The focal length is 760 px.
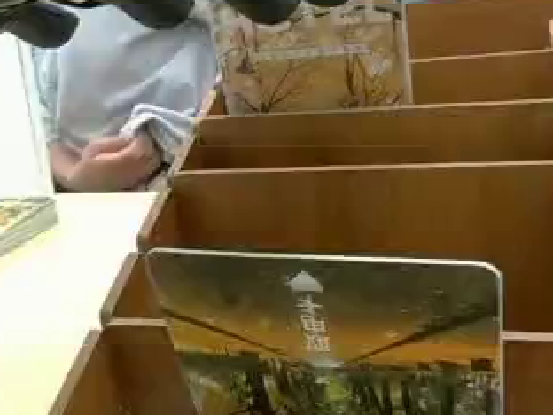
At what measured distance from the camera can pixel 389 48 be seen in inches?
7.53

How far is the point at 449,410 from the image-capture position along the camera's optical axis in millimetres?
108

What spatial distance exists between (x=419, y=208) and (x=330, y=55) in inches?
1.98

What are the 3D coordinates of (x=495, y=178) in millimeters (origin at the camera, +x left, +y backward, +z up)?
(-44, -162, 6)

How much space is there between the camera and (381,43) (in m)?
0.191

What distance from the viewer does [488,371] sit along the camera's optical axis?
10.2 centimetres

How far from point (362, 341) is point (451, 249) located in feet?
0.225

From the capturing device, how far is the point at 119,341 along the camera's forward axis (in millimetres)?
134

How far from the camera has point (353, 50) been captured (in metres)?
0.194

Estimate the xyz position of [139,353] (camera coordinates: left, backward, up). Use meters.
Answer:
(0.025, -0.133, -0.026)

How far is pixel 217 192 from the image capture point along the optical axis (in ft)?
0.595

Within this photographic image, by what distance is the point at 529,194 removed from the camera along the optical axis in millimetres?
160

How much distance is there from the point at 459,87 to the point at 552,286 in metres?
0.060

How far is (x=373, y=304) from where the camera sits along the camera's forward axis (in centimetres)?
10.0

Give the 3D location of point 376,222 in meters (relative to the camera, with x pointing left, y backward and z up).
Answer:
(-0.021, -0.171, -0.003)
